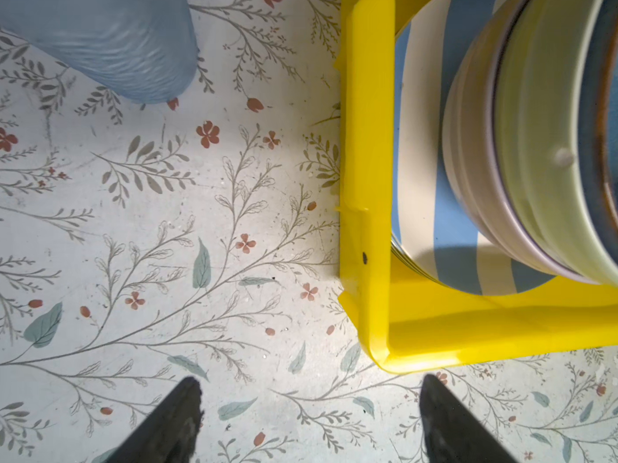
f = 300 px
far object the spot at pixel (291, 395) vs the blue tumbler at pixel (90, 27): The spot at pixel (291, 395).
straight-line distance the blue tumbler at pixel (90, 27) to the pale green bowl at pixel (539, 142): 0.162 metres.
sensor-to-pale green bowl at pixel (539, 142) distance: 0.108 metres.
point-to-point distance the spot at pixel (379, 214)–the lilac bowl at pixel (470, 155): 0.053 metres.
camera range to the lilac bowl at pixel (470, 155): 0.143 metres.
more distant: the spot at pixel (490, 135) or the spot at pixel (463, 259): The spot at pixel (463, 259).
additional distance the spot at pixel (316, 180) beyond the spot at pixel (540, 42): 0.125 metres.
